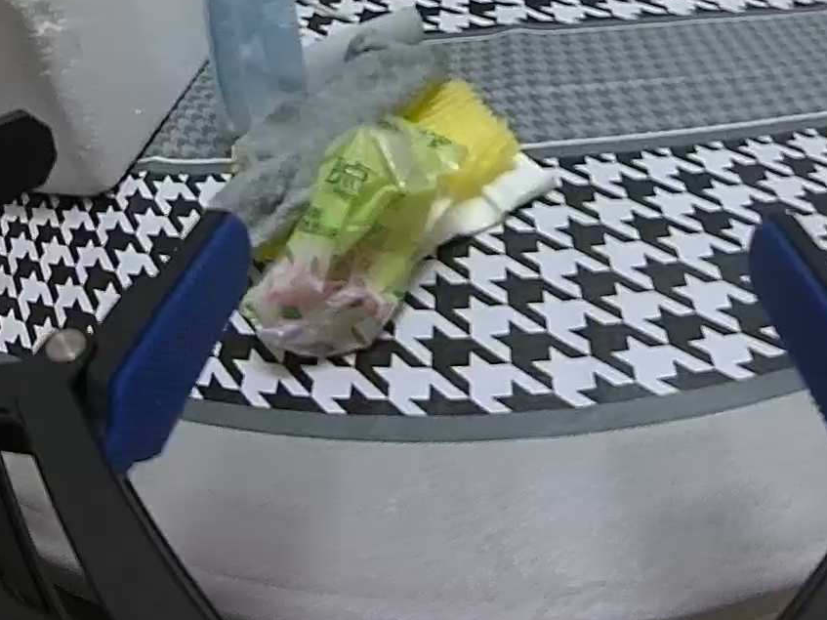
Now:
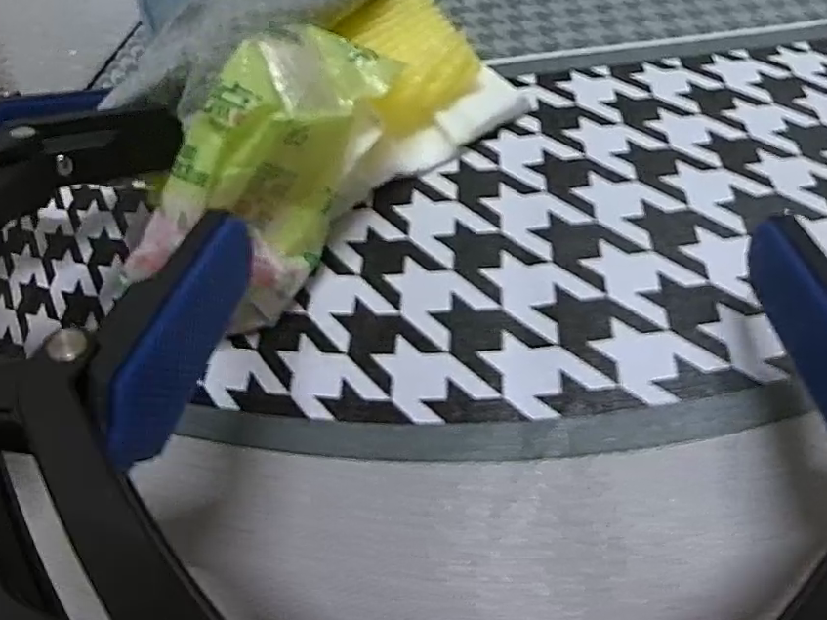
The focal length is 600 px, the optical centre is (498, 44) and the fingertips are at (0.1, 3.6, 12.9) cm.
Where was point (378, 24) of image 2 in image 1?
[434, 113]
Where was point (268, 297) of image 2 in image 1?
[369, 325]
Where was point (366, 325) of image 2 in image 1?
[444, 345]
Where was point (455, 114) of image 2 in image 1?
[498, 188]
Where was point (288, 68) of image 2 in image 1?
[396, 152]
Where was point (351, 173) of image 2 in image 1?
[429, 232]
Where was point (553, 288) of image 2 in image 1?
[583, 316]
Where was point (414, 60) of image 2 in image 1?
[468, 143]
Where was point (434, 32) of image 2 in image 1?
[481, 121]
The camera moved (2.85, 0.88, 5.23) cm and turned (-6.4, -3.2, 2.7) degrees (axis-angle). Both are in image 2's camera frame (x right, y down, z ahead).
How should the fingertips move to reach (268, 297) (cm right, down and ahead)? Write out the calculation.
Same point in image 1: (369, 325)
Lens distortion: too large to triangulate
Estimated depth ≈ 12.7 cm
Right of the camera ≈ -5.5 cm
Down from the camera ≈ 6.1 cm
From the fingertips = (right, down, depth) - fingertips = (-5.5, 6.1, 12.7) - (0.1, 3.6, 12.9) = (-5.6, 2.5, -0.2) cm
Would the fingertips close on that exact spot? no
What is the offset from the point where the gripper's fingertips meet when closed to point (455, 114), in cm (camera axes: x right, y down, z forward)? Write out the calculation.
Same point in image 1: (498, 188)
Lens distortion: small
With the camera's turn undone = (498, 188) rotated by (6.4, 3.2, -2.7) degrees = (536, 118)
Disparity in x = 536 - 455 = 81 px
Pixels from centre = 536 - 498 = 38 px
Depth = (focal length * move right - pixels from centre * move ahead) / disparity = (600 * 2.85 - 38 * 5.23) / 81 = (1710 - 198.74) / 81 = 1511.26 / 81 = 18.7 cm
Right of the camera = (x - centre x) * depth / focal length = (455 - 498) * 18.7 / 600 = -1.3 cm
Down from the camera = (y - centre y) * depth / focal length = (114 - 44) * 18.7 / 600 = 2.2 cm
From the fingertips = (right, down, depth) - fingertips = (-1.3, 2.2, 18.7) - (0.1, 3.6, 12.9) = (-1.4, -1.4, 5.8) cm
Would the fingertips close on that exact spot? no
